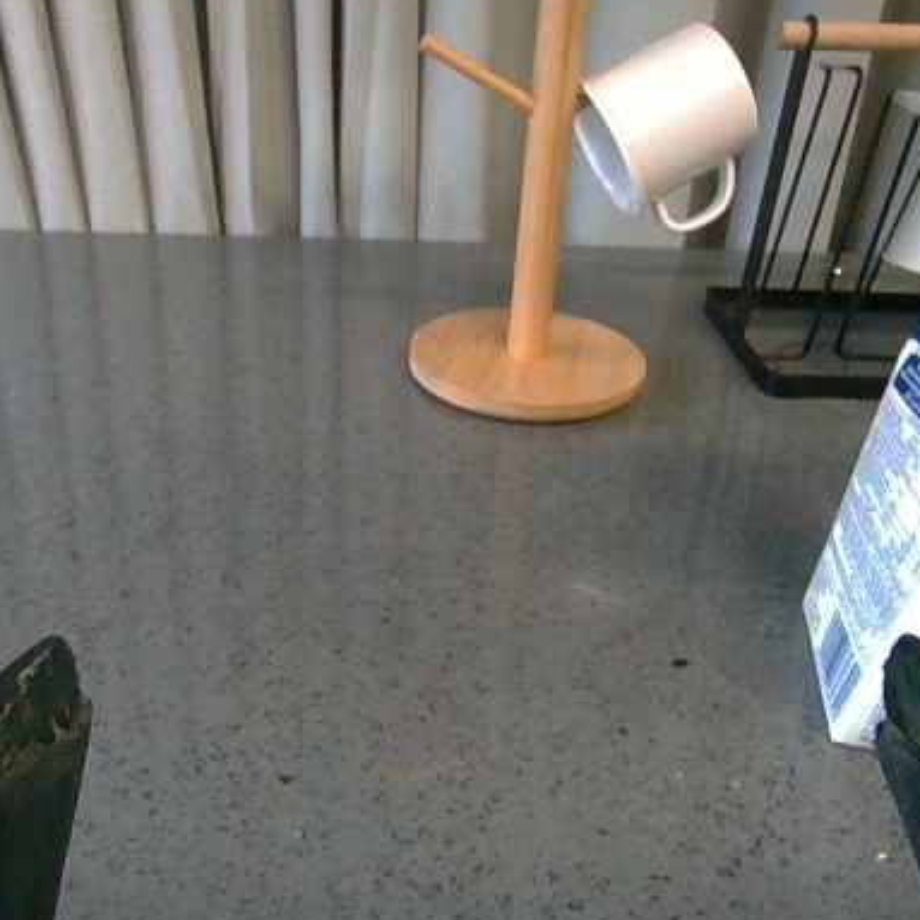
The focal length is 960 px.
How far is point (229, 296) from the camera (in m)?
0.623
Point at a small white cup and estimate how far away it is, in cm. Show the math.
Position in the image: (671, 116)
Edges: (599, 177), (754, 94)
Size in pixels = √((754 − 599)² + (177 − 94)²) = 176 px
Physical size ≈ 8.5 cm
Distance = focal length × physical size ÷ size in pixels = 960 × 8.5 ÷ 176 = 46.4 cm
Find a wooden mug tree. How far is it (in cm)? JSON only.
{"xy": [532, 363], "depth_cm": 51.5}
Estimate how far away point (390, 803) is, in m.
0.274
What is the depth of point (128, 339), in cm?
55.6
